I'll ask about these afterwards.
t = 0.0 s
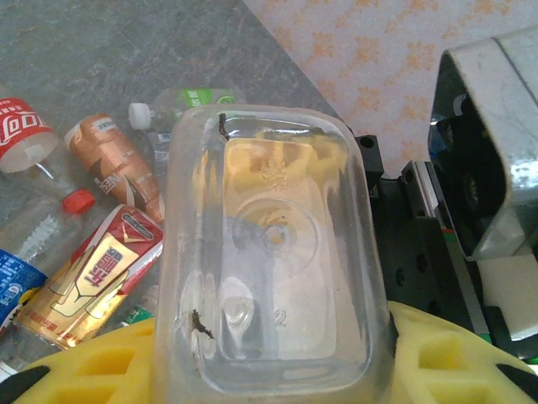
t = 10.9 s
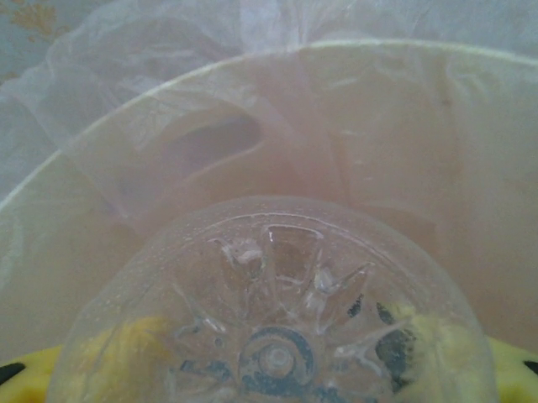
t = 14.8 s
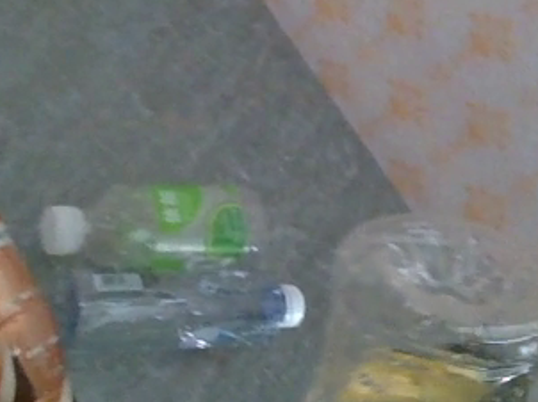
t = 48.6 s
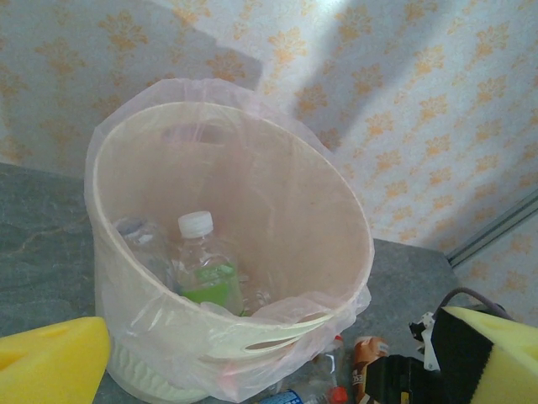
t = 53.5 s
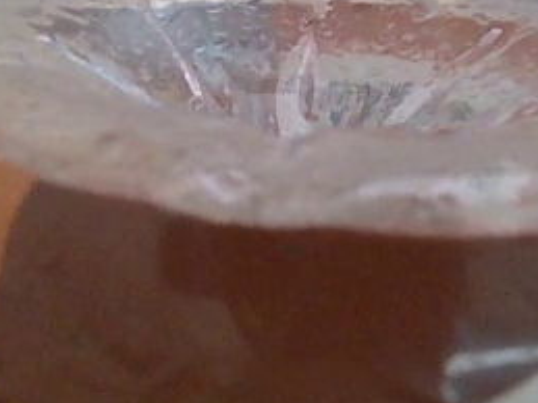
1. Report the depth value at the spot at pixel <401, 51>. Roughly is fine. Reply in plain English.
The spot at pixel <401, 51> sits 12 cm from the camera.
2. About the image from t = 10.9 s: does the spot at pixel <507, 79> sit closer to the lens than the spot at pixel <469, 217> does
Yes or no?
Yes.
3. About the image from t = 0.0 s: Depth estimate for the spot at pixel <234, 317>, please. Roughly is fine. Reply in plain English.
The z-distance from the camera to the spot at pixel <234, 317> is 8 cm.
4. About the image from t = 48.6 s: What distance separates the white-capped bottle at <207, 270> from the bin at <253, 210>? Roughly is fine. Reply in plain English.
The 3D distance between the white-capped bottle at <207, 270> and the bin at <253, 210> comes to 16 cm.
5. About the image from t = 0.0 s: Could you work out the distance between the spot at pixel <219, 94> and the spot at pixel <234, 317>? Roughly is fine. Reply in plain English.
Taking depth into account, the spot at pixel <219, 94> and the spot at pixel <234, 317> are 42 cm apart.
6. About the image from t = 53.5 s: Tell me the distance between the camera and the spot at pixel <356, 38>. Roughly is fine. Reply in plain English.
The scene depth at the spot at pixel <356, 38> is 12 cm.
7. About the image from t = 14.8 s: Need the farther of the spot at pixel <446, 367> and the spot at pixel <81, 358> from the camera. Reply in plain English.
Between the spot at pixel <81, 358> and the spot at pixel <446, 367>, the one that lies farther from the camera is the spot at pixel <81, 358>.
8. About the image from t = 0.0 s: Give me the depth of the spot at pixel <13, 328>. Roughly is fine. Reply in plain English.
Along the camera's viewing axis, the spot at pixel <13, 328> is 28 cm out.
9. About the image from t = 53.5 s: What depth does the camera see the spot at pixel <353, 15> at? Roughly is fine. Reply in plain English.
The image puts the spot at pixel <353, 15> at a depth of 13 cm.
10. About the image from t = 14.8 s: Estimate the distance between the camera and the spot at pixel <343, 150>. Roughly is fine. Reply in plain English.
Measured from the camera, the spot at pixel <343, 150> is 72 cm away.
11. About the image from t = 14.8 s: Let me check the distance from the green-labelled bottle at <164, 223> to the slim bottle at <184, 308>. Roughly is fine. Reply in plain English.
The green-labelled bottle at <164, 223> and the slim bottle at <184, 308> sit about 6 cm from each other.
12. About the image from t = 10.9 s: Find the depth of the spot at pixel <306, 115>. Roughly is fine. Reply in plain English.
The spot at pixel <306, 115> sits 14 cm from the camera.
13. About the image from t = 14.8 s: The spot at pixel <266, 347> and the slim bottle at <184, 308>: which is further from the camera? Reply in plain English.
Out of the spot at pixel <266, 347> and the slim bottle at <184, 308>, the one further from the camera is the spot at pixel <266, 347>.
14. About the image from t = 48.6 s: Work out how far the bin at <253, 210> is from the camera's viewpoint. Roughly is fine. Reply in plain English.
Relative to the camera, the bin at <253, 210> sits at a depth of 47 cm.
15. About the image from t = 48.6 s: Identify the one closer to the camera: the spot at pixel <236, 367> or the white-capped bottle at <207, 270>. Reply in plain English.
Of the spot at pixel <236, 367> and the white-capped bottle at <207, 270>, the shallower in depth is the spot at pixel <236, 367>.
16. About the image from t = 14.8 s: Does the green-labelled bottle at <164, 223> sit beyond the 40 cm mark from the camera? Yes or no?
Yes.
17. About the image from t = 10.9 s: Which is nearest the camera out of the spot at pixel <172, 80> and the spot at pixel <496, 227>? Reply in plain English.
Of the spot at pixel <172, 80> and the spot at pixel <496, 227>, the camera is closer to the spot at pixel <172, 80>.
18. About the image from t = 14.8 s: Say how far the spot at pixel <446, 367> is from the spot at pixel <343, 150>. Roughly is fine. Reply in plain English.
Taking depth into account, the spot at pixel <446, 367> and the spot at pixel <343, 150> are 55 cm apart.
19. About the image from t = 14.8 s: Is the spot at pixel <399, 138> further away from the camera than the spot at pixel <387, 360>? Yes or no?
Yes.
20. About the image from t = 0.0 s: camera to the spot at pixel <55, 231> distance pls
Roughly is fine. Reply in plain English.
The image puts the spot at pixel <55, 231> at a depth of 31 cm.
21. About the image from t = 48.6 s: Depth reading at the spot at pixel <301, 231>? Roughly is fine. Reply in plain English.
The spot at pixel <301, 231> appears at a camera distance of 43 cm.
